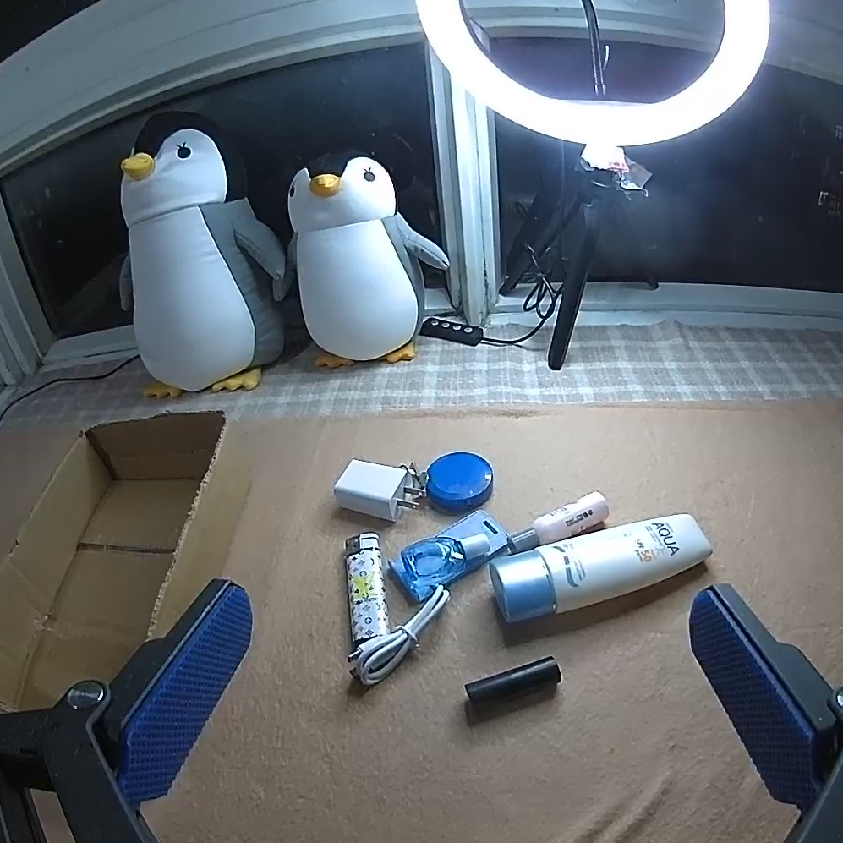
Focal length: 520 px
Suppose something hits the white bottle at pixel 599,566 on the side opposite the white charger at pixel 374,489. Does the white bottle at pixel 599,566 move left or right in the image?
Left
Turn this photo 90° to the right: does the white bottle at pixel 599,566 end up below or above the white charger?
Below
